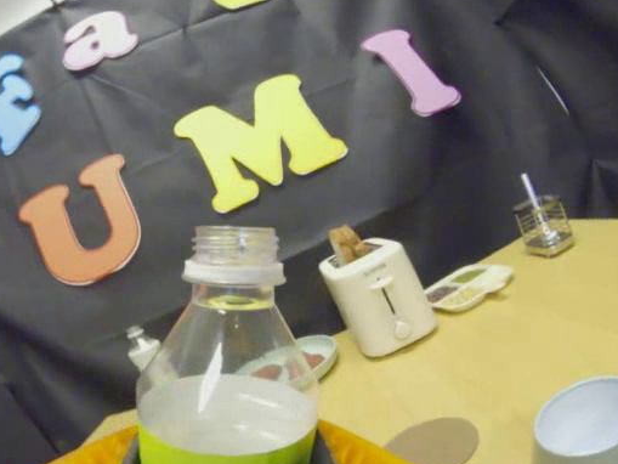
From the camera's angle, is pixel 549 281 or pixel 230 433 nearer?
pixel 230 433

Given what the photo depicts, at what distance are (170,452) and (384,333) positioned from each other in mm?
515

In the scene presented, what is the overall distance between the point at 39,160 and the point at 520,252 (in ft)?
3.934

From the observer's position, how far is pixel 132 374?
2.604 feet

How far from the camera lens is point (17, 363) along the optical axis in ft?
2.384

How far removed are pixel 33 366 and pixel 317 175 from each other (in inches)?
35.39

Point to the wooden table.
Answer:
(608,328)

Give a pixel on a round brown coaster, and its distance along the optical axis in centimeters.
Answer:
(434, 445), 30.7 centimeters

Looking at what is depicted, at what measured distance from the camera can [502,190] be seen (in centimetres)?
92.6

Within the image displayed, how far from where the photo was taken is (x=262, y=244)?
0.357ft

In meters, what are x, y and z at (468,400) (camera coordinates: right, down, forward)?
(0.182, 0.199, 0.361)

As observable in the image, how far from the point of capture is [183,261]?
0.845 m

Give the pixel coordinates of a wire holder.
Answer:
[544, 225]

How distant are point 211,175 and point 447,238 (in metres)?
0.582

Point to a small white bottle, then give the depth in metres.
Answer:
(142, 345), 0.584 metres

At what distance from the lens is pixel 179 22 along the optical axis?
35.84 inches

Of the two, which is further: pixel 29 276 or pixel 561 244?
pixel 29 276

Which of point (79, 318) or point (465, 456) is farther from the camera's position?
point (79, 318)

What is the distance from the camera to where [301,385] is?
104 millimetres

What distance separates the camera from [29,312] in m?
0.749

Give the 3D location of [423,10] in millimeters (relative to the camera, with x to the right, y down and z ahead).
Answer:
(384, -762, 955)

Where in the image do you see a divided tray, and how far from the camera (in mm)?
(470, 287), 677 mm

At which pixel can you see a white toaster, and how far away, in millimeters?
(379,296), 562 millimeters
